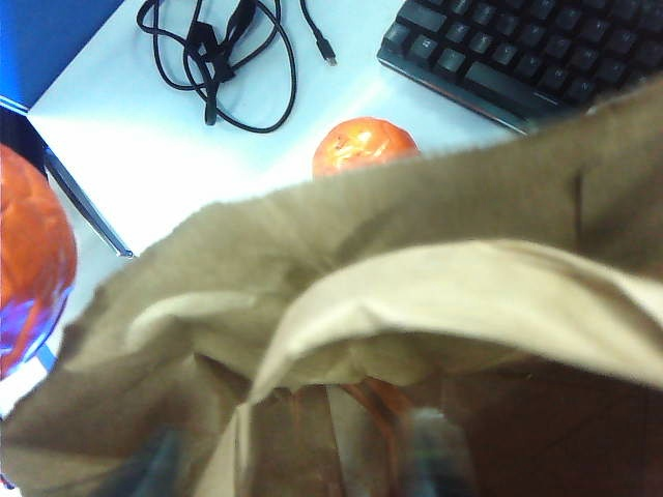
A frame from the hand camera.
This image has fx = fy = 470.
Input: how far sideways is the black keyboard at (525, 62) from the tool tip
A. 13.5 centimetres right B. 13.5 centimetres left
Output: A
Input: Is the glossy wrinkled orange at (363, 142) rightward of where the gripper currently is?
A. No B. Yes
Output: B
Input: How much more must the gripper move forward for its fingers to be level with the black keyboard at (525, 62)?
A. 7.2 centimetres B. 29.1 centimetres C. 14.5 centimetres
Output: B
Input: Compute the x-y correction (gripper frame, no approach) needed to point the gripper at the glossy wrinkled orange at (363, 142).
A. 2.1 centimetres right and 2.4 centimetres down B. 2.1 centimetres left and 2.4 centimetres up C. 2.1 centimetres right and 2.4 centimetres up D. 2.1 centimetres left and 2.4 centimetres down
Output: A
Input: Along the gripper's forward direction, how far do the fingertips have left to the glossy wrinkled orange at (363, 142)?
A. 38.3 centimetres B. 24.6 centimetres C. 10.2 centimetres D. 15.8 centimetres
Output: B
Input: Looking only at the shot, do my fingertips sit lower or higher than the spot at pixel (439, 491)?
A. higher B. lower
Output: A
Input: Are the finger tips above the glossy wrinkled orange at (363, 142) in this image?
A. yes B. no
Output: B
